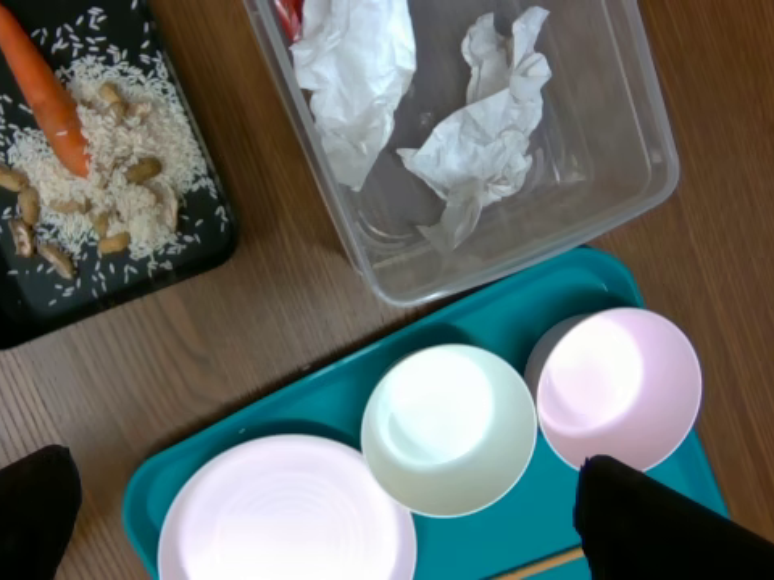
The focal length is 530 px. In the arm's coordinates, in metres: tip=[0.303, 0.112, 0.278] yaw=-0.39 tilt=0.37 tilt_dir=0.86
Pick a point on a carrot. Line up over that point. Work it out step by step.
Carrot: at (54, 105)
Going straight down, the gripper lands at: (280, 295)
Offset right in the image ≈ -0.140 m
Offset up in the image ≈ 0.122 m
Image right, in the arm's axes = (cos(yaw), sin(yaw)) = (cos(-0.39), sin(-0.39)) = (0.925, -0.380)
Image up, in the arm's axes = (-sin(yaw), cos(yaw)) = (0.380, 0.925)
Move = offset right × image right + offset up × image up = -0.140 × (0.925, -0.380) + 0.122 × (0.380, 0.925) = (-0.083, 0.166) m
Goal = tip + move = (0.303, 0.112) + (-0.083, 0.166) = (0.220, 0.278) m
Length of the move = √((-0.083)² + 0.166²) = 0.186 m
Lined up before the move (within 0.02 m)? 0.186 ≥ 0.02, so no
